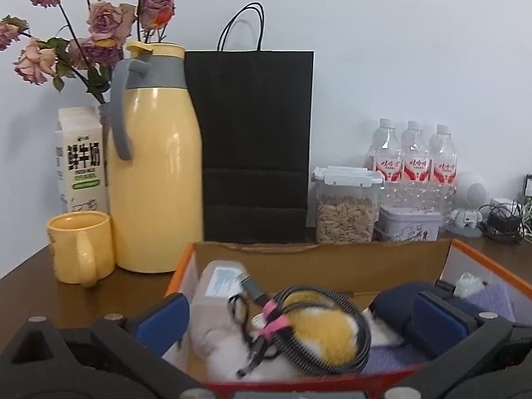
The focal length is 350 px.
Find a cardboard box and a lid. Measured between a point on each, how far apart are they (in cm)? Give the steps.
Cardboard box: pixel (370, 269), depth ~ 42.3 cm
Lid: pixel (333, 176), depth ~ 58.2 cm
Gap across the image ~ 13.2 cm
Depth gap = 58.2 - 42.3 = 15.9 cm
Straight-line distance = sqrt(gap across the image**2 + depth gap**2) = sqrt(13.2**2 + 15.9**2) = 20.7 cm
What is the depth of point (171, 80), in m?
0.432
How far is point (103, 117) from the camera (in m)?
0.512
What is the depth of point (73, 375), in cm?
5.6
